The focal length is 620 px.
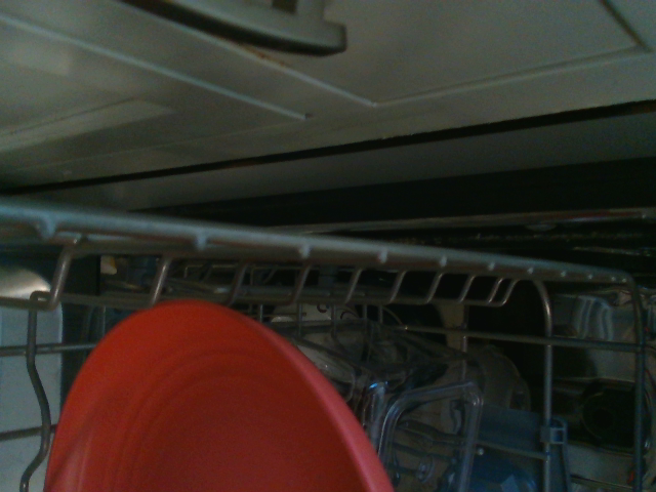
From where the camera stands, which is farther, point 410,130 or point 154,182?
point 154,182

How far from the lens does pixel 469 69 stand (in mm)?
264

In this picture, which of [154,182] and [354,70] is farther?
[154,182]

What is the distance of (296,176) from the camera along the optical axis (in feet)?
1.560

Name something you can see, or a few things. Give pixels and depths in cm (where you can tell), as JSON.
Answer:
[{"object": "rack", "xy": [308, 251], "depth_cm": 16.3}, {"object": "plate", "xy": [204, 410]}]

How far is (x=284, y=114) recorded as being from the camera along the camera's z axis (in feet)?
1.118

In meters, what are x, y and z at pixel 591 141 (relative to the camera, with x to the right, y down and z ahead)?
(0.141, -0.053, 0.337)

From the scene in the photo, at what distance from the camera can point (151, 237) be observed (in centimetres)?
13.0

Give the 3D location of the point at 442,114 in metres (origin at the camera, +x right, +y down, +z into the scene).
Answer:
(0.060, -0.067, 0.330)

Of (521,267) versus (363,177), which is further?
(363,177)

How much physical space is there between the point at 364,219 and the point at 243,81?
0.179 m

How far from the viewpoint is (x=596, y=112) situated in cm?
32.2

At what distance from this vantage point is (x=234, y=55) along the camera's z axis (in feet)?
0.837

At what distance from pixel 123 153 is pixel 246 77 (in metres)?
0.216

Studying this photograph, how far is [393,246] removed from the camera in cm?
18.8

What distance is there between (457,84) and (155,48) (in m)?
0.132

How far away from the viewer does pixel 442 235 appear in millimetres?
440

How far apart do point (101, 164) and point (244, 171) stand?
0.404ft
